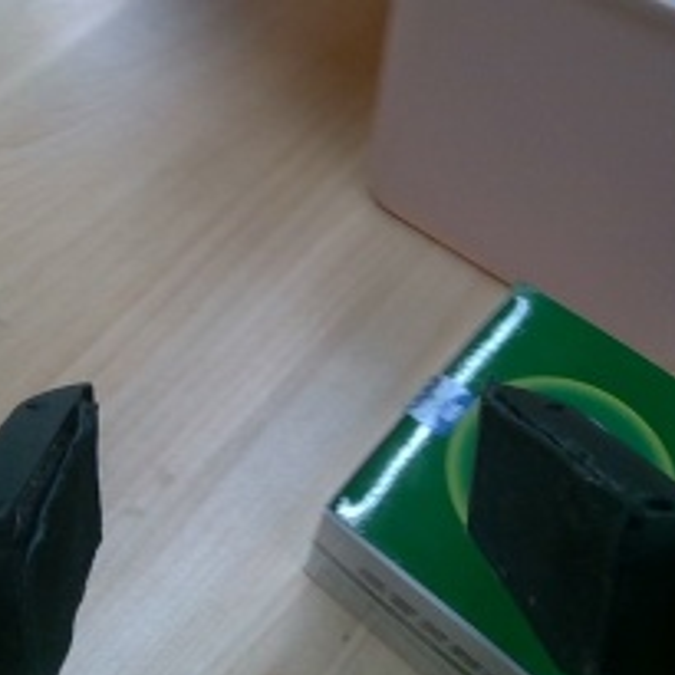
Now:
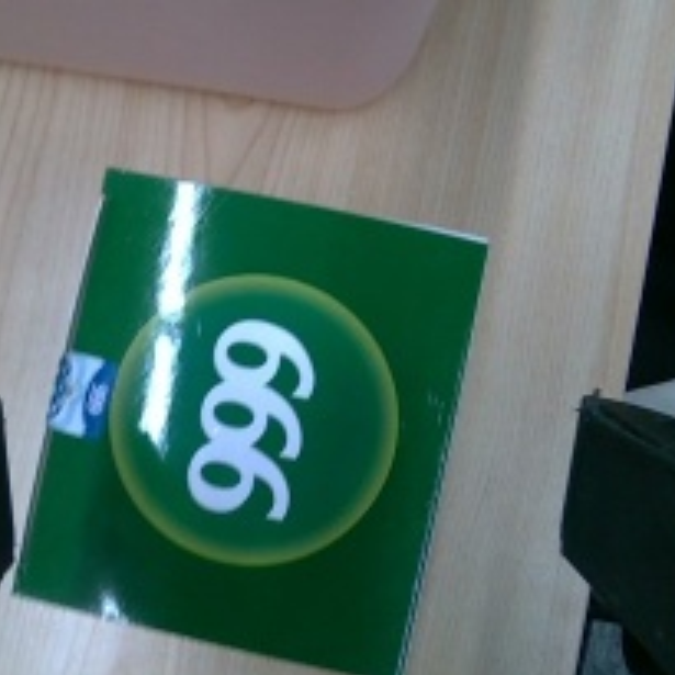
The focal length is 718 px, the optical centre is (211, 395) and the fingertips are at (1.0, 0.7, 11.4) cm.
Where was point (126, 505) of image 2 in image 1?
[437, 478]
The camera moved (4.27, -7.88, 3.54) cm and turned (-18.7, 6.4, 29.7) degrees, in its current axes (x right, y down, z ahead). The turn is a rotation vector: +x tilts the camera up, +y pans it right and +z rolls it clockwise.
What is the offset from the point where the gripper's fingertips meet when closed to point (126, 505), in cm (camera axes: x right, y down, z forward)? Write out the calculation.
Same point in image 1: (437, 478)
Lens distortion: small
With the camera's turn undone = (437, 478) rotated by (18.7, -6.4, -29.7) degrees = (312, 147)
Shift in y = 147 - 505 = -358 px
Pixels from centre = 147 - 395 = -248 px
Depth = (focal length * move down - pixels from centre * move ahead) / shift = (718 * (-7.88) - (-248) * 3.54) / (-358) = (-5657.84 - (-877.92)) / (-358) = -4779.92 / (-358) = 13.4 cm
Right of the camera = (x - centre x) * depth / focal length = (126 - 211) * 13.4 / 718 = -1.6 cm
Down from the camera = (y - centre y) * depth / focal length = (505 - 395) * 13.4 / 718 = 2.1 cm
From the fingertips = (right, down, depth) - fingertips = (-1.6, 2.1, 13.4) - (1.0, 0.7, 11.4) = (-2.6, 1.4, 2.0) cm
Between the fingers? no
